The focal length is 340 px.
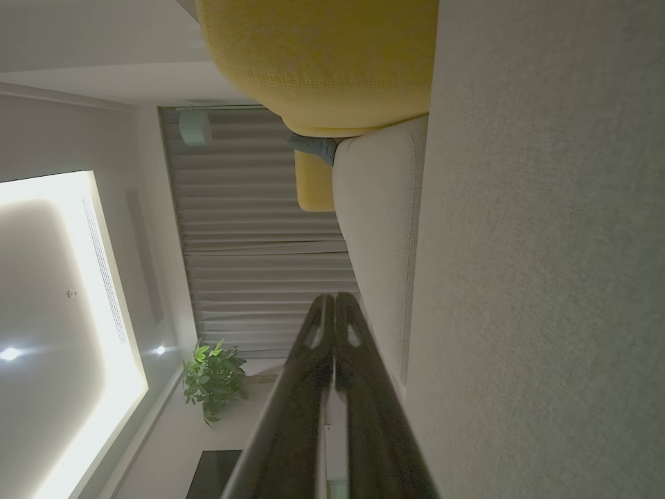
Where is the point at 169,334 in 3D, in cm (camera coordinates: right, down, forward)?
(-202.3, 105.3, 414.8)

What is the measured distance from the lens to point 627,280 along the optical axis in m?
0.131

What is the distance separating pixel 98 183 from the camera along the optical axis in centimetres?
295.4

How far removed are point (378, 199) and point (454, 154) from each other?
1.649 ft

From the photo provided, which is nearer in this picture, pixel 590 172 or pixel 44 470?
pixel 590 172

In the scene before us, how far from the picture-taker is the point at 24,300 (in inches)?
85.70

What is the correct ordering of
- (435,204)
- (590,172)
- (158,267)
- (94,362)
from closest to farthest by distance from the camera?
(590,172) → (435,204) → (94,362) → (158,267)

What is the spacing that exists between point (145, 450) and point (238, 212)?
2.541m

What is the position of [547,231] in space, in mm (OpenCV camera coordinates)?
(109, -9, 174)

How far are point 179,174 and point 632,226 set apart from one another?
4063mm

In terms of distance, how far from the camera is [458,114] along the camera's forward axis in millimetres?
282

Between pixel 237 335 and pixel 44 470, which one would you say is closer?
pixel 44 470

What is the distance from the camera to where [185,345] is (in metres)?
4.282

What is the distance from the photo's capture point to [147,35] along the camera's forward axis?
164.0cm

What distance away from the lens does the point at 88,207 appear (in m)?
2.812

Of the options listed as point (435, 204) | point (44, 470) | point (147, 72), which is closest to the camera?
point (435, 204)

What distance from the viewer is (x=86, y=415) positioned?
267.9 cm

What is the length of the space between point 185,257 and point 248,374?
154.0cm

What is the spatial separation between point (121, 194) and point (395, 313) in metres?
3.446

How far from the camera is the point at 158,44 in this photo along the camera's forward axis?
1.652m

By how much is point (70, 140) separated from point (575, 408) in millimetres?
3380

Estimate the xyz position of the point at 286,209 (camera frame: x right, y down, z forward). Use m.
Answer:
(-0.512, -0.438, 3.847)

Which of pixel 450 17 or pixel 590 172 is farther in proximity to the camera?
pixel 450 17
